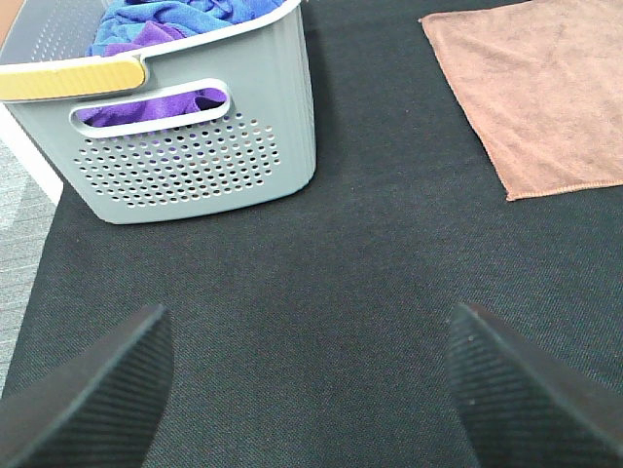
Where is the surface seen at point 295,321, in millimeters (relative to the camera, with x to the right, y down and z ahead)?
(-12, 88, 390)

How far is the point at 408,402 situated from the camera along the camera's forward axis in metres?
0.34

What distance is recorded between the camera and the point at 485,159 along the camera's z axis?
47.7cm

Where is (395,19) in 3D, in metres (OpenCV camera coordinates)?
(0.117, -0.264, 0.659)

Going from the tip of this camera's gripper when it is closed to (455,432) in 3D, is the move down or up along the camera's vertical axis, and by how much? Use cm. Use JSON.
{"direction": "down", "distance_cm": 11.5}

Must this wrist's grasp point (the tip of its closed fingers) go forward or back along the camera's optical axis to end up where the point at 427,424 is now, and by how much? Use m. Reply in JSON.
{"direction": "forward", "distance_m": 0.209}

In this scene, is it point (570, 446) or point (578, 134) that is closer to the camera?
point (570, 446)

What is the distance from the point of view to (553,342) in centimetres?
35.4

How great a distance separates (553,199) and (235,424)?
1.085 ft

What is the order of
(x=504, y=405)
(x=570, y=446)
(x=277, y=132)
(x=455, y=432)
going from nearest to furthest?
(x=570, y=446) → (x=504, y=405) → (x=455, y=432) → (x=277, y=132)

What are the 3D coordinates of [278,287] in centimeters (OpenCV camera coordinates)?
(-2.7, 6.4, 41.3)

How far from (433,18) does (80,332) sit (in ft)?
1.85

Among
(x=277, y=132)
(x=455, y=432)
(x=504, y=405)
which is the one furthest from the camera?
(x=277, y=132)

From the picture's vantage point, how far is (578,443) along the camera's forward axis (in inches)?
2.69

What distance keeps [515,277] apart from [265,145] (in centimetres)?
23.3

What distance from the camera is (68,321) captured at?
41.6cm

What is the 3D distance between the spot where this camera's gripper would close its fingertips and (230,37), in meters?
0.26

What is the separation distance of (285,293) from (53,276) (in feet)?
0.73

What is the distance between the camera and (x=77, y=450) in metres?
0.07

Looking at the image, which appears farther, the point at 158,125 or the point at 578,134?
the point at 578,134

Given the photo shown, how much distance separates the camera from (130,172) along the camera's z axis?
0.41 m

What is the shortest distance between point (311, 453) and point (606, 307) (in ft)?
0.80

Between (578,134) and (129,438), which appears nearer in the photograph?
(129,438)

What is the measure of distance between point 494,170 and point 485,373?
401mm

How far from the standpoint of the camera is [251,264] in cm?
43.1

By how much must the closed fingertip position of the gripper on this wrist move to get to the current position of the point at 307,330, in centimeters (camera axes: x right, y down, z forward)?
(-0.2, 6.2, 26.4)

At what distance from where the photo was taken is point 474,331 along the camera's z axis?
0.342 ft
